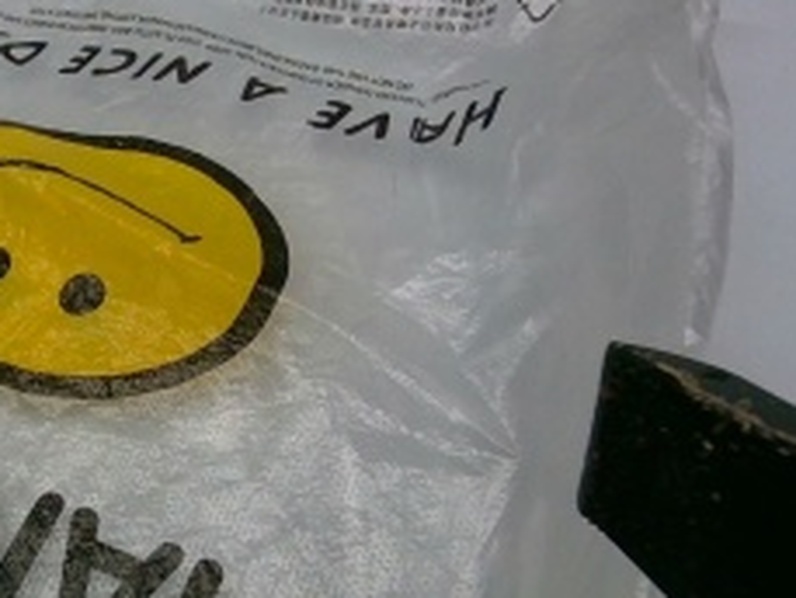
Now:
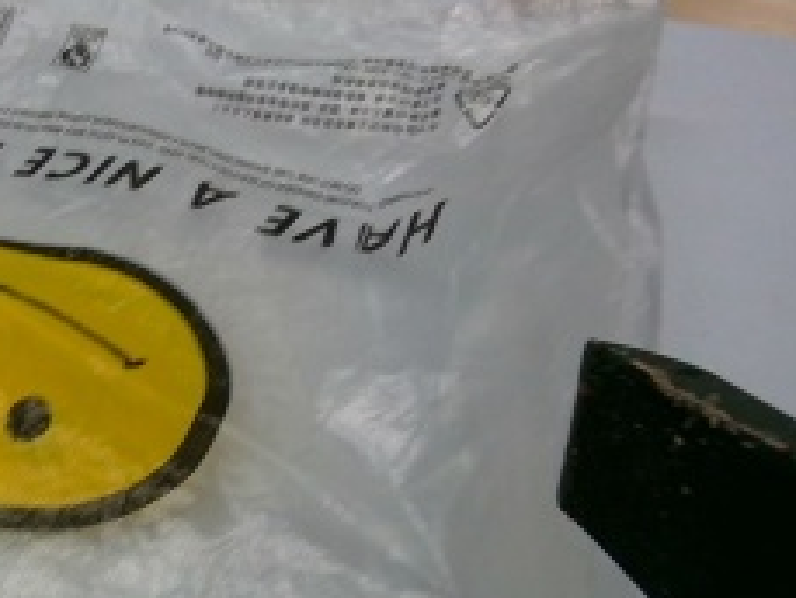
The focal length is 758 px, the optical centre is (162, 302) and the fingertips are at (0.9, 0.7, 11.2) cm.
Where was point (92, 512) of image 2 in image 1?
[148, 380]
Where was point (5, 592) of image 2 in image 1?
[63, 453]
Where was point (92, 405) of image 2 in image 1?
[148, 279]
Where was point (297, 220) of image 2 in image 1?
[348, 114]
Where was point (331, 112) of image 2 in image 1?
[382, 12]
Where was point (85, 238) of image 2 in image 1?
[134, 128]
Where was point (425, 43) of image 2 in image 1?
out of view
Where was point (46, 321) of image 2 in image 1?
[100, 200]
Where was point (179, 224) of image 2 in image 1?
[229, 115]
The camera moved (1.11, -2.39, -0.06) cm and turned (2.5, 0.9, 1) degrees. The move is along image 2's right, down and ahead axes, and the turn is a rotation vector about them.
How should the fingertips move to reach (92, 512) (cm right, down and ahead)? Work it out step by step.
Match in image 1: (148, 380)
Lens distortion: small
Corrected for the turn = (148, 380) rotated by (-2.5, -0.9, -1) degrees = (138, 414)
Shift in y = 414 - 512 = -98 px
Pixels from centre = 414 - 302 = 112 px
Depth = (focal length * move down - pixels from centre * move ahead) / shift = (758 * (-2.39) - 112 * (-0.06)) / (-98) = (-1811.62 - (-6.72)) / (-98) = -1804.9 / (-98) = 18.4 cm
Right of the camera = (x - centre x) * depth / focal length = (92 - 162) * 18.4 / 758 = -1.7 cm
Down from the camera = (y - centre y) * depth / focal length = (512 - 302) * 18.4 / 758 = 5.1 cm
Offset = (right, down, depth) - fingertips = (-1.7, 5.1, 18.4) - (0.9, 0.7, 11.2) = (-2.6, 4.4, 7.2) cm
Would the fingertips close on that exact spot? no
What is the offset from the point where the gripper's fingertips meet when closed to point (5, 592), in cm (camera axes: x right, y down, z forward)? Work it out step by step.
Match in image 1: (63, 453)
Lens distortion: small
Corrected for the turn = (63, 453) rotated by (-2.5, -0.9, -1) degrees = (53, 490)
Shift in y = 490 - 592 = -102 px
Pixels from centre = 490 - 302 = 188 px
Depth = (focal length * move down - pixels from centre * move ahead) / shift = (758 * (-2.39) - 188 * (-0.06)) / (-102) = (-1811.62 - (-11.28)) / (-102) = -1800.34 / (-102) = 17.7 cm
Right of the camera = (x - centre x) * depth / focal length = (5 - 162) * 17.7 / 758 = -3.7 cm
Down from the camera = (y - centre y) * depth / focal length = (592 - 302) * 17.7 / 758 = 6.8 cm
Offset = (right, down, depth) - fingertips = (-3.7, 6.8, 17.7) - (0.9, 0.7, 11.2) = (-4.6, 6.1, 6.5) cm
Would the fingertips close on that exact spot? no
